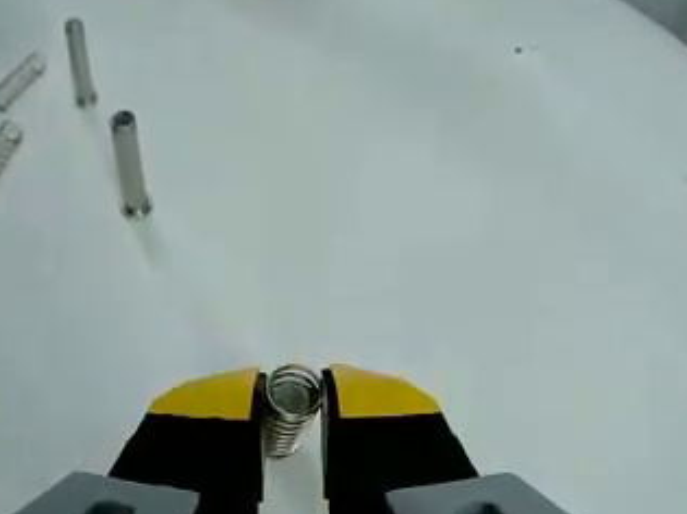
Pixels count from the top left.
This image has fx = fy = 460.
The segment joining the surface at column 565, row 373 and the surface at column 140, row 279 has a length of 8.3 inches.
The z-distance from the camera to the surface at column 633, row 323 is 9.4 inches.
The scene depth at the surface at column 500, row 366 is 8.2 inches.
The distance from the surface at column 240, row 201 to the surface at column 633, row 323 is 9.5 inches.
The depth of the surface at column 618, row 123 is 15.3 inches.
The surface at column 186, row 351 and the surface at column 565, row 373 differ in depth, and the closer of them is the surface at column 186, row 351.
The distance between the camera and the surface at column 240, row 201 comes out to 9.2 inches.
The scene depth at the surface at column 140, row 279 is 7.7 inches.
